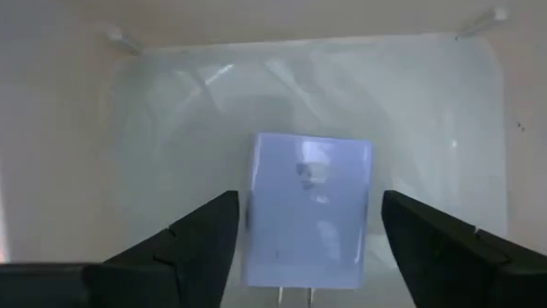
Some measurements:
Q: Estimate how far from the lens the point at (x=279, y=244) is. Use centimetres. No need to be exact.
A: 10 centimetres
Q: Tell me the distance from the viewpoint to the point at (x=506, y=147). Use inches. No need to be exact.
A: 5 inches
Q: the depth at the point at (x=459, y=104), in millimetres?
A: 136 millimetres
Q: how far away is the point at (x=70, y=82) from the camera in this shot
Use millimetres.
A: 110 millimetres
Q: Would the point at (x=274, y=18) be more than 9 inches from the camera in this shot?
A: no
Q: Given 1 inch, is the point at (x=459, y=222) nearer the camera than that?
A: no
